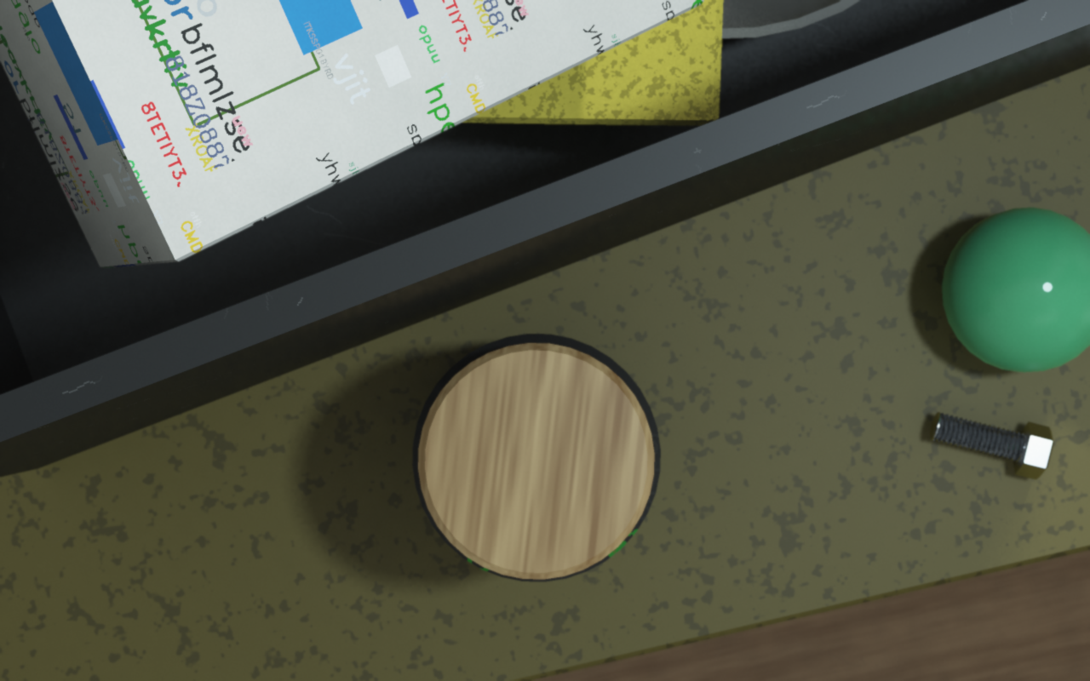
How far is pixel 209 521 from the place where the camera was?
64.7 centimetres

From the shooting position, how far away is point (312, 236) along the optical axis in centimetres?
64.5

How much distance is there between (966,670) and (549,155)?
3.371ft

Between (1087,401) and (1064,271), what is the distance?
0.228ft

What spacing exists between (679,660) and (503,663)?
93.3 centimetres

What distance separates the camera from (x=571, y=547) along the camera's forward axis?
0.536 m

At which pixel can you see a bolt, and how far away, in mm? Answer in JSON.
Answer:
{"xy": [999, 442], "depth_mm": 635}

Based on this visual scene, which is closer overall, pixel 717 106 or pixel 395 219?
pixel 717 106

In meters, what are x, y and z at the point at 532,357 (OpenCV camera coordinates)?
(-0.003, 0.005, 0.537)

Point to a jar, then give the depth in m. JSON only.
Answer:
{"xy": [536, 457], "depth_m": 0.536}

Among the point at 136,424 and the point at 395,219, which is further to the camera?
the point at 395,219

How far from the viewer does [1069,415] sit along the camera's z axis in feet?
2.123

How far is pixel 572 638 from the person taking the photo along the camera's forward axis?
64.7cm

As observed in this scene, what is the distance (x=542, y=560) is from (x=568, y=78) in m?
0.140

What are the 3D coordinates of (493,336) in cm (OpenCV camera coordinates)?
(-1.7, -0.1, 64.7)

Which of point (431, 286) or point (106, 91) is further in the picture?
point (431, 286)

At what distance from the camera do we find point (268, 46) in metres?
0.449

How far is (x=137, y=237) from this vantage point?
17.89 inches

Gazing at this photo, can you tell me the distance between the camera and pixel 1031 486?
2.123 ft
